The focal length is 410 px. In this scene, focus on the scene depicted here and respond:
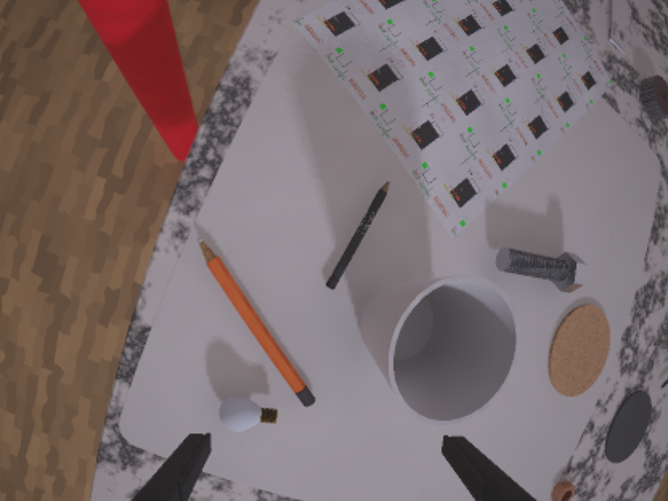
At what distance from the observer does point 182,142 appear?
0.855m

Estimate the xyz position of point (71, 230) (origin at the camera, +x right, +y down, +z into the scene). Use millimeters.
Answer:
(-727, -61, 987)

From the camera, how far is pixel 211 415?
0.905ft

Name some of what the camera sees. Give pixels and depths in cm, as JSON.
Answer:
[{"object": "bolt", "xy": [545, 267], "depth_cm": 31.7}, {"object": "coaster", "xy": [578, 350], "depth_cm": 35.8}, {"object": "bulb", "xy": [244, 413], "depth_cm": 25.8}, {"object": "pencil", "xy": [256, 325], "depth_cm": 27.4}]

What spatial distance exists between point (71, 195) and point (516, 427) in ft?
3.791

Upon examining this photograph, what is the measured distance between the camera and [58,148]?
968 millimetres

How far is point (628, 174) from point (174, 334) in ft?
1.573

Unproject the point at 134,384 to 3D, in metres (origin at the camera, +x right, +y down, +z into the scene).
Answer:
(-0.143, 0.096, 0.261)

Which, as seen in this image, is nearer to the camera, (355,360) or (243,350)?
(243,350)

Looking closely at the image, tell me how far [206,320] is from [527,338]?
0.905ft

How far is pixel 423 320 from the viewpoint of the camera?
12.23 inches

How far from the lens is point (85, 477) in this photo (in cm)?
99.5

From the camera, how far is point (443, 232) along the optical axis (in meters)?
0.318

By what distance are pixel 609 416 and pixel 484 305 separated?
30.9cm

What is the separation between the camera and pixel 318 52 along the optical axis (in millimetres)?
289

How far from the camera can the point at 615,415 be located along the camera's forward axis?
0.387m
